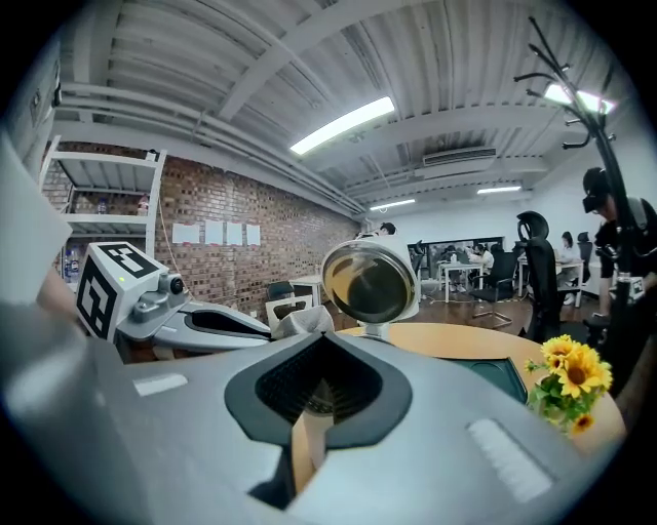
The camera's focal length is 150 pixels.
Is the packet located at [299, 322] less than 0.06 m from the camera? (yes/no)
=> No.
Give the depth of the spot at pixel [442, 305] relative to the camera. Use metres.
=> Roughly 2.52 m.
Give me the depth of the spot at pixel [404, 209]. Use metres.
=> Roughly 4.04 m.
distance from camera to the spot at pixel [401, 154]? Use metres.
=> Roughly 2.40 m.
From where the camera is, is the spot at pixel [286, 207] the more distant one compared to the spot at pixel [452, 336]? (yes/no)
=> Yes.
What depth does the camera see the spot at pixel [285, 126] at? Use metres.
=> Roughly 1.76 m.
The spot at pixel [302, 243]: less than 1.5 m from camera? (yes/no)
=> No.
